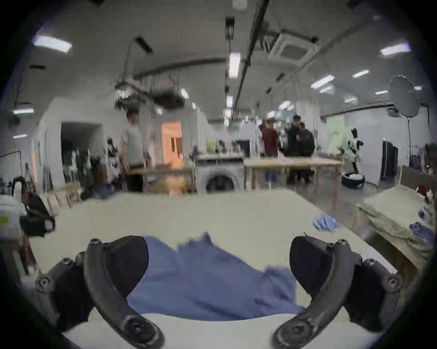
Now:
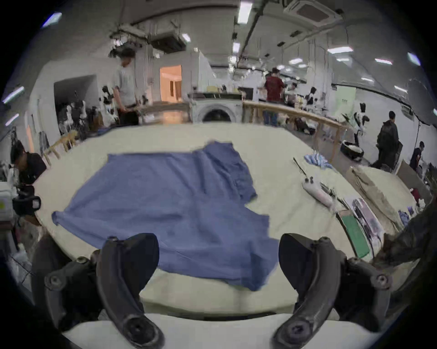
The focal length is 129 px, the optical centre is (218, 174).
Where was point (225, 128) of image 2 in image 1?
[230, 201]
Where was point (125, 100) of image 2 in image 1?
[130, 159]
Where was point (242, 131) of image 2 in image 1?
[247, 202]
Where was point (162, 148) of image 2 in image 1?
[171, 234]
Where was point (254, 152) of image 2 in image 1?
[264, 232]
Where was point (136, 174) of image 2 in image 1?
[150, 270]
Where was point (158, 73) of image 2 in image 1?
[160, 129]
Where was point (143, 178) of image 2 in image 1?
[159, 275]
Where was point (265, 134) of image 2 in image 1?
[271, 202]
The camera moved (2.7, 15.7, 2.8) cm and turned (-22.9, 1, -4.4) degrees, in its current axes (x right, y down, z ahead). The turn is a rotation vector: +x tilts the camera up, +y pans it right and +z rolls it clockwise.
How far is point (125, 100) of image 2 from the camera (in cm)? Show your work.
Match in image 1: (130, 159)
Lens distortion: too large to triangulate
Depth ≈ 133.5 cm
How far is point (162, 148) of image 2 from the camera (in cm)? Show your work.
Match in image 1: (171, 234)
Lens distortion: too large to triangulate
Depth ≈ 58.2 cm
